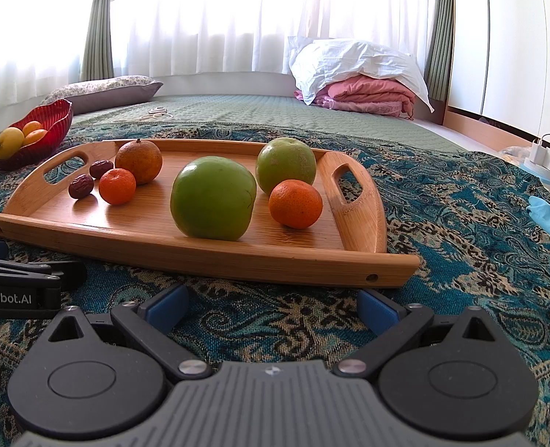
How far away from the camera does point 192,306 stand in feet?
0.474

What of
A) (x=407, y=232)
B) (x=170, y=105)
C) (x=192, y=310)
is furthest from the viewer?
(x=170, y=105)

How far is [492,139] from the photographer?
94.6cm

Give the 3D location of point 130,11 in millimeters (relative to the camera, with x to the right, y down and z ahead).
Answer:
(-950, -1400, 1197)

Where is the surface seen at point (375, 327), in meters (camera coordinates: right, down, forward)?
(0.046, 0.048, 0.113)

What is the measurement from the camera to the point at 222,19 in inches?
51.17

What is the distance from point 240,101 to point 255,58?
51.1 cm

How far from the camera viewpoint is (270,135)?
1.716ft

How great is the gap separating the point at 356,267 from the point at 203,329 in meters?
0.094

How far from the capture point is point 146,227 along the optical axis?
0.661 feet

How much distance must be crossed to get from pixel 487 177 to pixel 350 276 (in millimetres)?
542

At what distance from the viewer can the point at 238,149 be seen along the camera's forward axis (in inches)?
14.59

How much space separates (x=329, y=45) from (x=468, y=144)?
2.826ft

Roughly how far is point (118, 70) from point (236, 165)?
6.264ft

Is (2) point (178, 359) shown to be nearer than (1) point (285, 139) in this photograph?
Yes

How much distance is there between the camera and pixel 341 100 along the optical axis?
1.181m

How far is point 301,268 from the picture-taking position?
0.156 m

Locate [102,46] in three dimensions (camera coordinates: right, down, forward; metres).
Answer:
(-1.091, -1.120, 1.199)

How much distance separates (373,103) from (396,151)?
828 mm

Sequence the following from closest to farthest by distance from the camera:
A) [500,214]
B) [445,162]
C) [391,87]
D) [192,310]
[192,310] → [500,214] → [445,162] → [391,87]

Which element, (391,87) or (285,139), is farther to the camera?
(391,87)

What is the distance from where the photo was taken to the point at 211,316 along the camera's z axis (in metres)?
0.140

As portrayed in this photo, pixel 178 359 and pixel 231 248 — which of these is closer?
pixel 178 359
